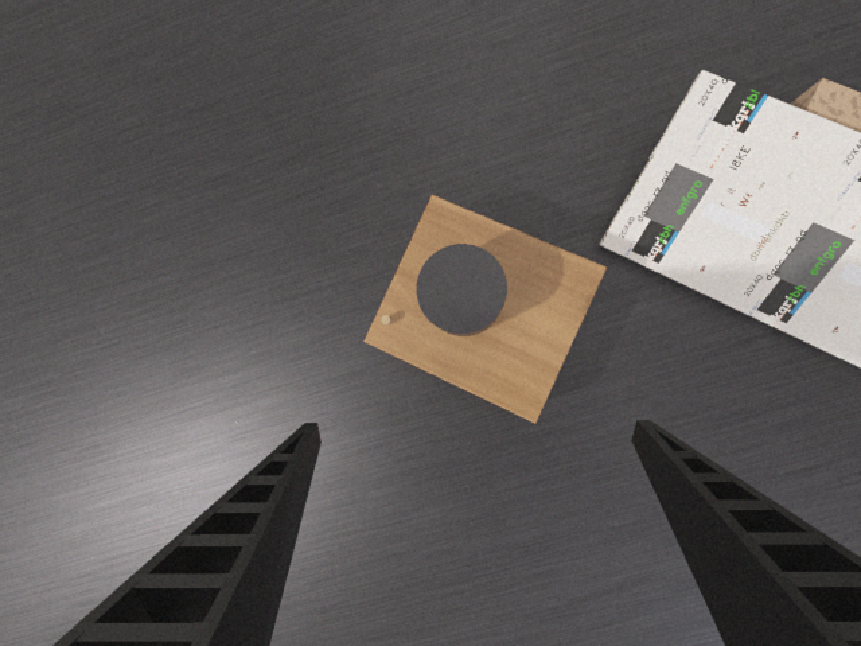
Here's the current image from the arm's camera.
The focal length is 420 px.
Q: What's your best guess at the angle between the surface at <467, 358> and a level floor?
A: 0 degrees
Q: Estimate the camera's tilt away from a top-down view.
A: 8 degrees
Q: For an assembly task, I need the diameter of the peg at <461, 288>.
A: 3.8 cm
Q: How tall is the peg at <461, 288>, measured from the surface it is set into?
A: 3.2 cm
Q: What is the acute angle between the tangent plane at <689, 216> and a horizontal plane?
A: 21 degrees
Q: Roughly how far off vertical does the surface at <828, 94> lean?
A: 90 degrees
